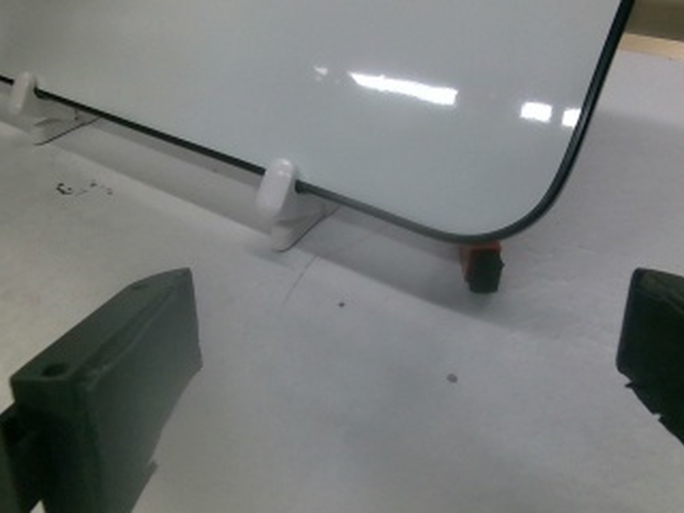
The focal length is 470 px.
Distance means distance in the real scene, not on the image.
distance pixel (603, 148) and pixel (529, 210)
about 0.134 m
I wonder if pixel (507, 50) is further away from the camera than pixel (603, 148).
no
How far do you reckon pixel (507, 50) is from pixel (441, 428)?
about 0.115 m
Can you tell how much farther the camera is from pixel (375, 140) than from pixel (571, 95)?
about 0.027 m
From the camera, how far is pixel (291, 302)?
about 0.170 m
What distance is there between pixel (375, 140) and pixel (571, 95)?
about 0.062 m
